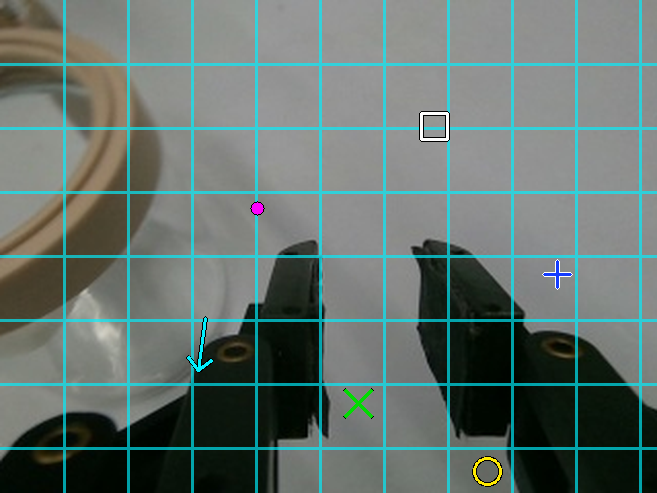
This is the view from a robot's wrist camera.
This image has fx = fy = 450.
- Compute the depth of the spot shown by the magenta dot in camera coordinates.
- 19.6 cm
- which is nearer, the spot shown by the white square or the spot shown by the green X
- The spot shown by the green X
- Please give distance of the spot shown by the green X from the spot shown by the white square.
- 13.2 cm
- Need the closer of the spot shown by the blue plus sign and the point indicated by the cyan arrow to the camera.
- The point indicated by the cyan arrow
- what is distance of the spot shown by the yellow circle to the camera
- 14.3 cm
